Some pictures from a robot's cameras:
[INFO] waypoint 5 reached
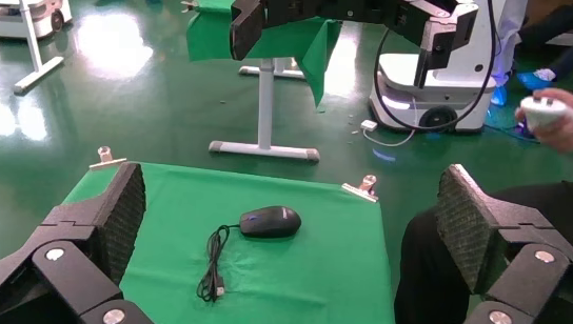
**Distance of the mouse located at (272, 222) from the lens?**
79 centimeters.

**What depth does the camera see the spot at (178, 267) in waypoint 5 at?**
73 centimeters.

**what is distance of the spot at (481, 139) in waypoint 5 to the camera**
269 centimeters.

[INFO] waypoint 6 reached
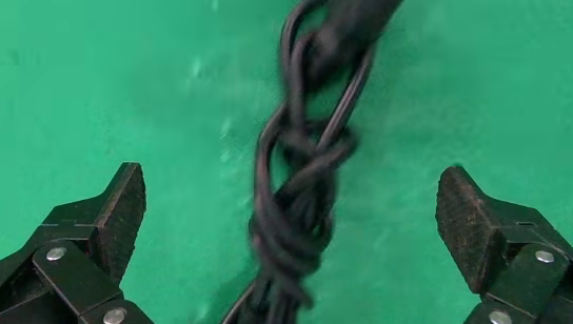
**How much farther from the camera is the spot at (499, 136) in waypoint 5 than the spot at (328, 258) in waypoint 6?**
252 centimeters.

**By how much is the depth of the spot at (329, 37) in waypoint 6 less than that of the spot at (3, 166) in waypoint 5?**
203 centimeters.

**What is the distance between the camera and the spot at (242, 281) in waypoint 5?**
72 centimeters.

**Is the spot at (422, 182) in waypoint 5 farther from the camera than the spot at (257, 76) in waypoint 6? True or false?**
True.

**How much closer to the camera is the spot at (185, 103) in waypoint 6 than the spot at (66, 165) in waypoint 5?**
206 centimeters.

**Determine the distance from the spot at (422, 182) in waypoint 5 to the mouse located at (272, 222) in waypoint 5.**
166 centimeters.

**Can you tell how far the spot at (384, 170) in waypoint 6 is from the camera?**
21 centimeters.

